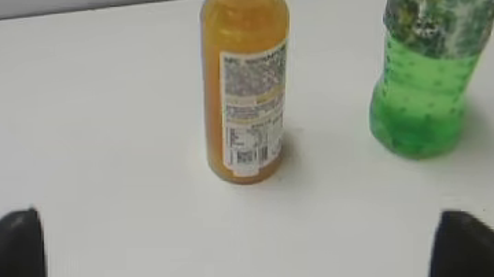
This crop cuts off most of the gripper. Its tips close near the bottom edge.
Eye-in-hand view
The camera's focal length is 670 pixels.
Where does the orange juice bottle at x=244, y=15 sit laterally compared with the fingertips?
0.8 cm right

Estimate the distance from the camera to the orange juice bottle at x=244, y=15.
35.2 cm

